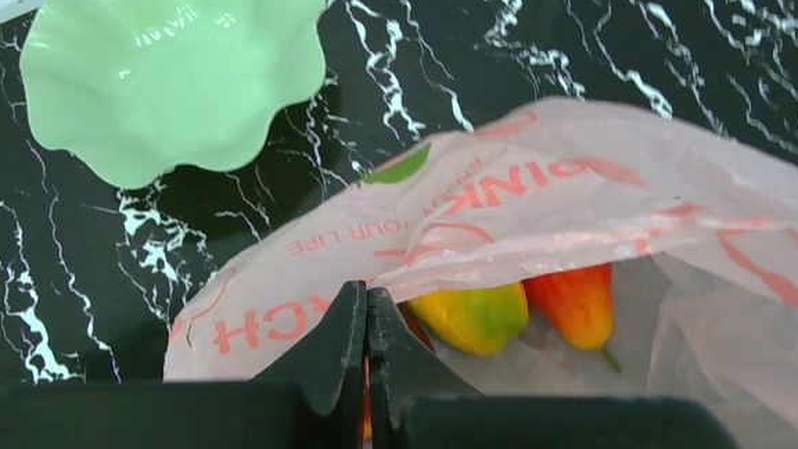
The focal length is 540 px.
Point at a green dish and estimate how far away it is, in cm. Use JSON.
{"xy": [166, 54], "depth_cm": 44.8}
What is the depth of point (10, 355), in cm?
37.8
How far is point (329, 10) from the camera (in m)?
0.468
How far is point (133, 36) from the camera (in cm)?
44.2
